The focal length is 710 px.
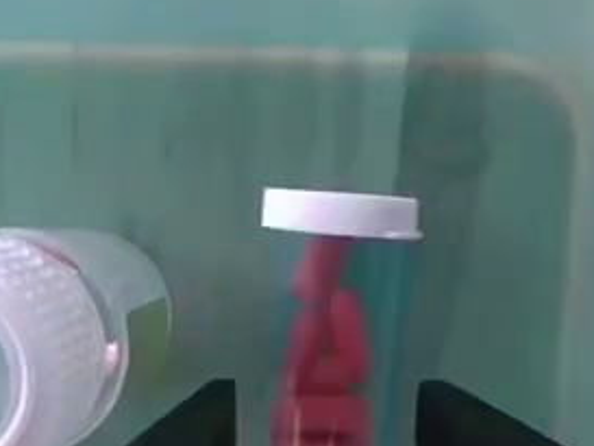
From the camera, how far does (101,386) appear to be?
96 mm

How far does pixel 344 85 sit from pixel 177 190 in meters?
0.04

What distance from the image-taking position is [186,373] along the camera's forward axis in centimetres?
14.5

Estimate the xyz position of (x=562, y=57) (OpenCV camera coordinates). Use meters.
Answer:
(0.053, -0.032, 0.145)

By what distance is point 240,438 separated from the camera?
0.477 feet

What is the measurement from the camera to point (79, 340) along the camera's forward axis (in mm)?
89

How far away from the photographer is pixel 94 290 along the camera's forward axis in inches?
4.00

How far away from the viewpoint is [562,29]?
0.14 m

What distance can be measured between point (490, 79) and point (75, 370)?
3.94 inches

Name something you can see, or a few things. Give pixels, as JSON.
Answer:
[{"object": "small clear medicine bottle", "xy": [325, 310]}]

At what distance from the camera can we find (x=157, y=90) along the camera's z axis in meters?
0.14

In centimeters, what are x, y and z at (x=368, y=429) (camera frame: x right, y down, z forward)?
(1.5, 4.3, 14.3)

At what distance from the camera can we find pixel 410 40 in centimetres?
14.5

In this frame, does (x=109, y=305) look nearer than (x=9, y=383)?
No

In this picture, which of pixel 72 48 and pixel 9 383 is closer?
pixel 9 383

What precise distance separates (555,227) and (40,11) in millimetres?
113

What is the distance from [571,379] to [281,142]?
77 mm

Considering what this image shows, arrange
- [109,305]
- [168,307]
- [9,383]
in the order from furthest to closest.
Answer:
[168,307]
[109,305]
[9,383]
